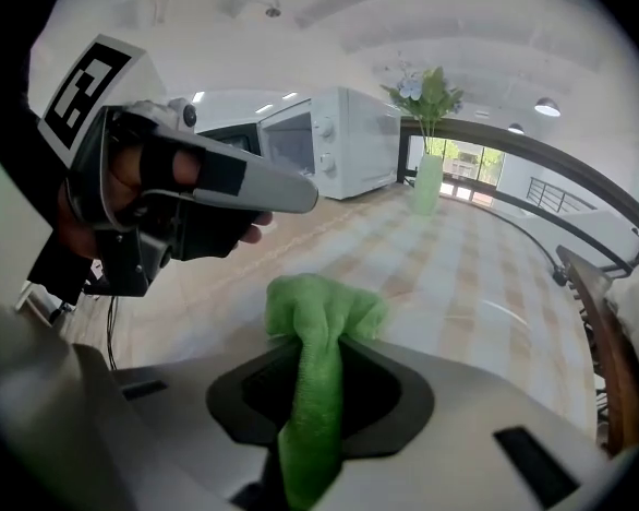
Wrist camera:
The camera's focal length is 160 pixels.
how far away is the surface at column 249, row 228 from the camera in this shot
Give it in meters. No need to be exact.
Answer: 0.13 m.
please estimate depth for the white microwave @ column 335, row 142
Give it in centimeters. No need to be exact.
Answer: 30 cm.
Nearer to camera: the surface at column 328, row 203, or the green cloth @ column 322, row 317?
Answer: The green cloth @ column 322, row 317.
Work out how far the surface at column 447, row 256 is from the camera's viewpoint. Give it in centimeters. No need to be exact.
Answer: 20 cm.
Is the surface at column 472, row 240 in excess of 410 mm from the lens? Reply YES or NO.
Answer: NO.
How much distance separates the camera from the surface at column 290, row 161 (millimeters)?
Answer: 643 mm.
